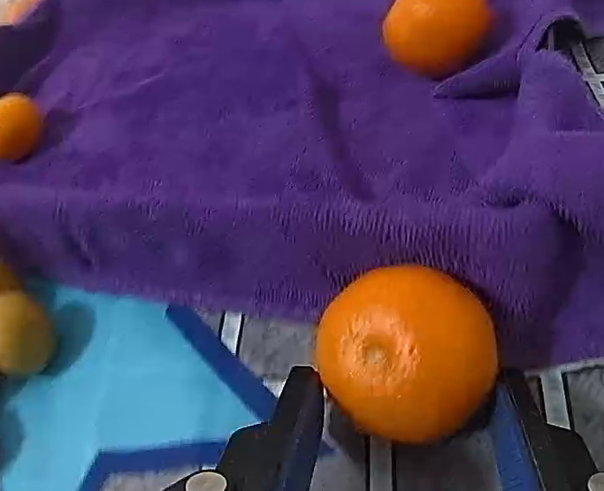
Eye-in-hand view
Let me check the distance from the spot at (304, 40) to the spot at (459, 18). In meters, please.
=> 0.090
Now determine: the spot at (592, 126) or the spot at (459, 18), which is farther from the camera?
=> spot at (459, 18)
How far are the spot at (339, 169) and the spot at (592, 126) from each other (meters)?
=> 0.082
Is it the spot at (465, 86) or the spot at (304, 40) that's farther from the camera?
=> spot at (304, 40)
Is the spot at (557, 88) nearer to the point the photo was taken from than the spot at (339, 169)? (Y/N)
=> Y
